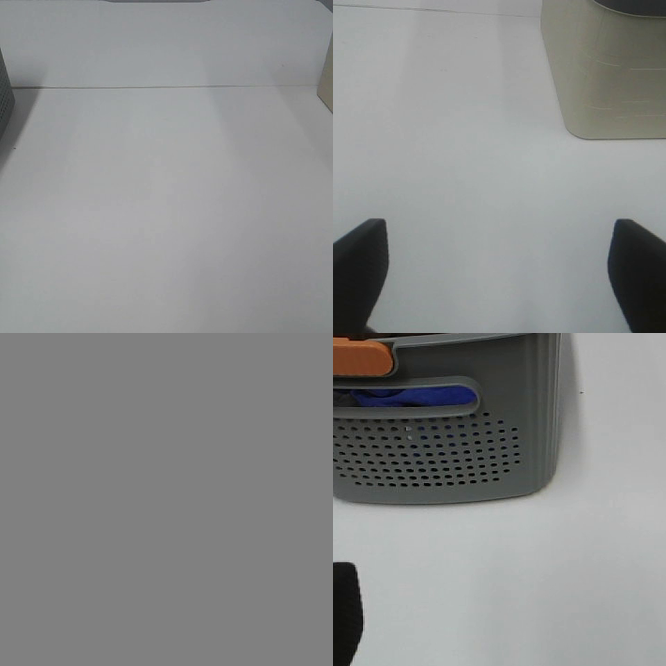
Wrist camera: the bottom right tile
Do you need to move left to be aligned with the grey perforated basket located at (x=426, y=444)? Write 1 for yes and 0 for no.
1
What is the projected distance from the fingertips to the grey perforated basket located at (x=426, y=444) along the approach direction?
26.4 cm
